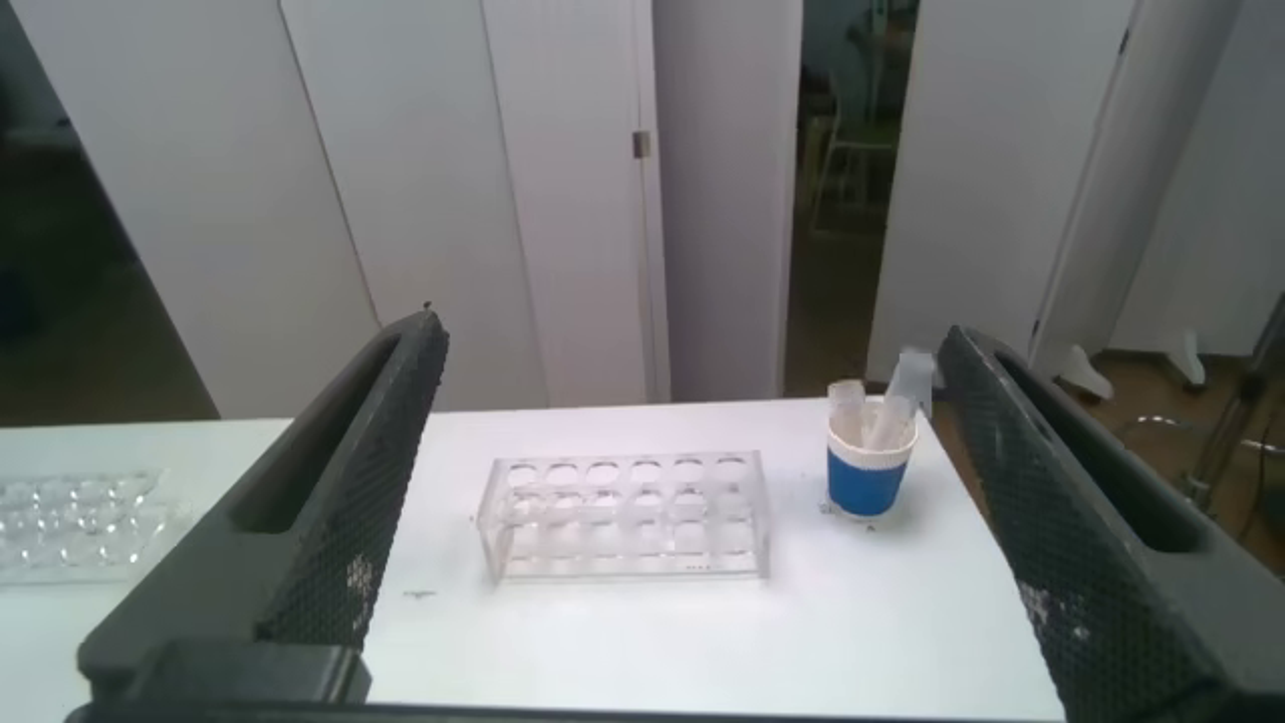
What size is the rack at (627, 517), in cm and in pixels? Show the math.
True size ≈ 23.2 cm
Opposite edges: (478, 520), (765, 513)
Apparent size = √((765 − 478)² + (520 − 513)²) = 287 px
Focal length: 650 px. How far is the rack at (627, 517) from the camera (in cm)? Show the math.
Depth = focal length × true size ÷ apparent size = 650 × 23.2 ÷ 287 = 52.5 cm
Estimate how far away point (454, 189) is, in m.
1.42
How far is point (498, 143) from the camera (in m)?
1.36
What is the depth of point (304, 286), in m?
1.51
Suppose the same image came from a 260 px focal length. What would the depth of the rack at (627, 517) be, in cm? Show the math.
Depth = focal length × true size ÷ apparent size = 260 × 23.2 ÷ 287 = 21.0 cm
